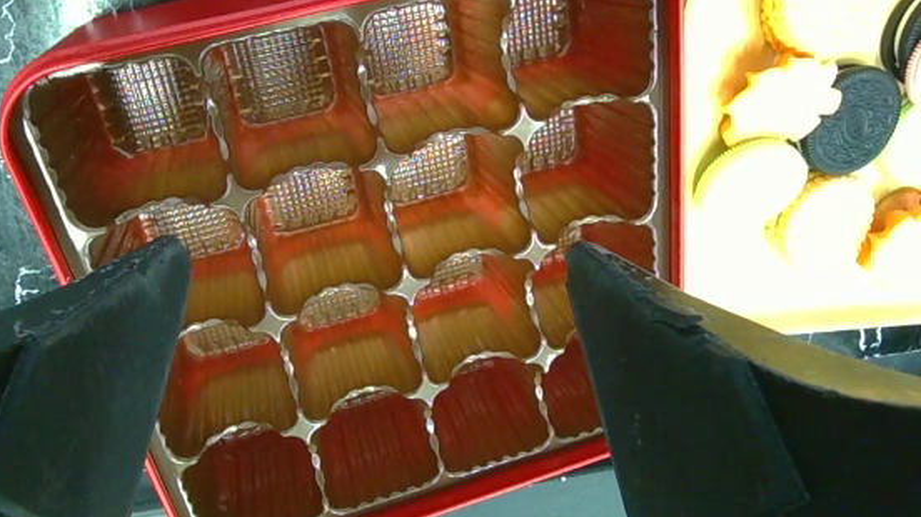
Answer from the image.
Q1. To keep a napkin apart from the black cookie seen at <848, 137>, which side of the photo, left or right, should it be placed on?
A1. left

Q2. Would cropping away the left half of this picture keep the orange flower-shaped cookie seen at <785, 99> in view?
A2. yes

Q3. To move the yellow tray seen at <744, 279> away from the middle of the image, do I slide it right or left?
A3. right

